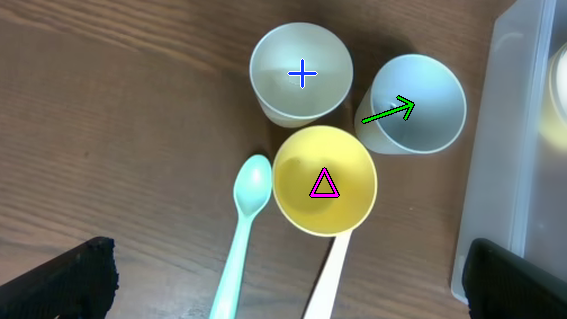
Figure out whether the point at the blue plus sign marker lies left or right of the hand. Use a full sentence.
In this image, the point at the blue plus sign marker sits on the gripper's right.
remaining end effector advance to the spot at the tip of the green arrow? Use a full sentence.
Counting only the direction the gripper points, the spot at the tip of the green arrow is ahead of the jaw tips by 246 mm.
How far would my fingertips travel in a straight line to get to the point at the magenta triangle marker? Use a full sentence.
The point at the magenta triangle marker lies roughly 245 mm from the fingertips.
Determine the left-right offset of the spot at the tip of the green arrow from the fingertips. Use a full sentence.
Seen from the wrist camera, the spot at the tip of the green arrow is offset from the fingertips by 120 mm right.
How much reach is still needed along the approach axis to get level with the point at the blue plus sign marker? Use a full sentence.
The along-axis distance from the fingertips to the point at the blue plus sign marker works out to 256 mm.
